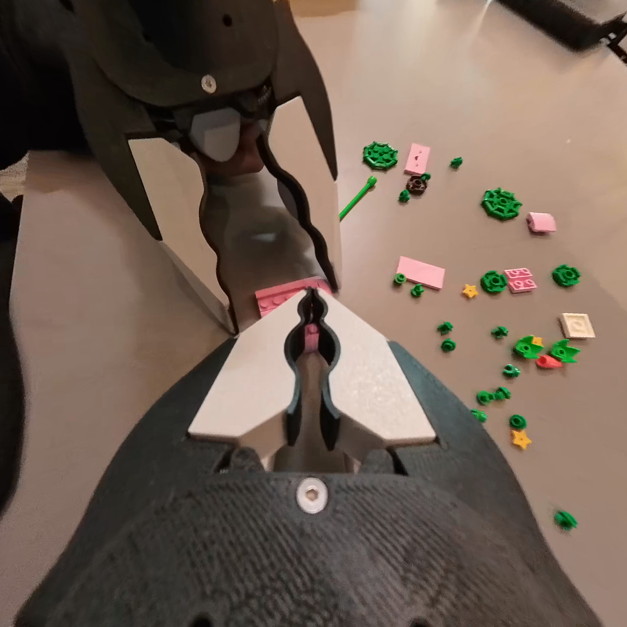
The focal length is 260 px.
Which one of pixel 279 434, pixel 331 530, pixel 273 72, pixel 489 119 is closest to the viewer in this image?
pixel 331 530

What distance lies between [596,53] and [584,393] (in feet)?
1.26

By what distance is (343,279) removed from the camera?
18.2cm

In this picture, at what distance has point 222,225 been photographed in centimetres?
19.2

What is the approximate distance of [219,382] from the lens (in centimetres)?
7.8

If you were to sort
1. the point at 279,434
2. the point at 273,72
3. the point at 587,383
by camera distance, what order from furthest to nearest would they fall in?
the point at 587,383, the point at 273,72, the point at 279,434

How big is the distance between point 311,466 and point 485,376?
117mm

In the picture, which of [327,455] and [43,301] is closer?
[327,455]

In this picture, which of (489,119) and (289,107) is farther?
(489,119)

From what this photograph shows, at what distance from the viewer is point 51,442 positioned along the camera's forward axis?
14.0cm

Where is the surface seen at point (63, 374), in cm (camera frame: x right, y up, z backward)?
(-14.5, -3.5, -15.2)

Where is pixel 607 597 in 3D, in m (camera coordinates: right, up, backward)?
(0.142, -0.138, -0.127)

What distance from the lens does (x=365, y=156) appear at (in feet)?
0.71

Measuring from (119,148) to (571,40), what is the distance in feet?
1.52

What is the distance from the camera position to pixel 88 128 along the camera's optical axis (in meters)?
0.10

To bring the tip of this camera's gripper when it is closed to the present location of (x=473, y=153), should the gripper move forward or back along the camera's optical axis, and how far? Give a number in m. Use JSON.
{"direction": "forward", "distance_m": 0.075}

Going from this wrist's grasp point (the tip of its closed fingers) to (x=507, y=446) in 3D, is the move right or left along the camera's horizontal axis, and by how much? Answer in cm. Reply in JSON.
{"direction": "right", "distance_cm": 11.0}

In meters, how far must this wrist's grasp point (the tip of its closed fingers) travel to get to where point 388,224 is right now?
0.09

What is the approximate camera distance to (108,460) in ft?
0.45

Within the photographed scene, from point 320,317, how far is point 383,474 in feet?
0.26

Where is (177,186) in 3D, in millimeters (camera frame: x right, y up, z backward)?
(-61, 57, -118)

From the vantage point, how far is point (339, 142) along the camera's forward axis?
0.741ft

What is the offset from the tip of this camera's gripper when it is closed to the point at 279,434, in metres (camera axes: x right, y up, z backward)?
(-0.009, -0.047, 0.082)

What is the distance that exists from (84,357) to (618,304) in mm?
351

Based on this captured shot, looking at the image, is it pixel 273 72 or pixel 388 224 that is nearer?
pixel 273 72

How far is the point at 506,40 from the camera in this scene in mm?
290

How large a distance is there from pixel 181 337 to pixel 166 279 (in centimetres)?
4.3
